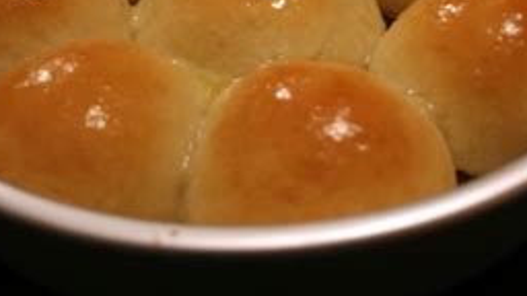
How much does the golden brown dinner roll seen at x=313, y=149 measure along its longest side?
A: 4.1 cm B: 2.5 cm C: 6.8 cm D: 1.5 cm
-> C: 6.8 cm
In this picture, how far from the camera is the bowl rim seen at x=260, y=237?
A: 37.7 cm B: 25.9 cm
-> A: 37.7 cm
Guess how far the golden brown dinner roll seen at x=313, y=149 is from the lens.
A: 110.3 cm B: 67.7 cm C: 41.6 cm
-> C: 41.6 cm
